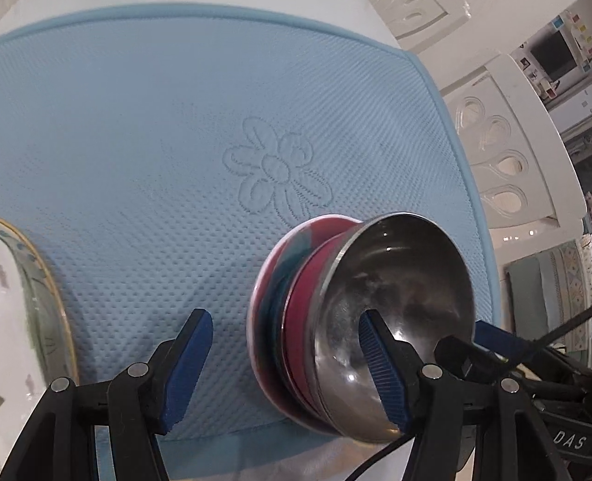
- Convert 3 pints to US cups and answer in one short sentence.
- Three US pints equal 6 US cups.
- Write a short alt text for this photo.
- Gripper at nested bowls on tabletop
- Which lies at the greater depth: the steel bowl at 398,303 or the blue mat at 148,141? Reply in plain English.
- Of the pair the steel bowl at 398,303 and the blue mat at 148,141, the one farther out is the blue mat.
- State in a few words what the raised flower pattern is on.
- On the blue mat
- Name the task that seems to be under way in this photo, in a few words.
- Handling or stacking bowls
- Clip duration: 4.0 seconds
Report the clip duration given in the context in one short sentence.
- The clip lasts 4.0 seconds.
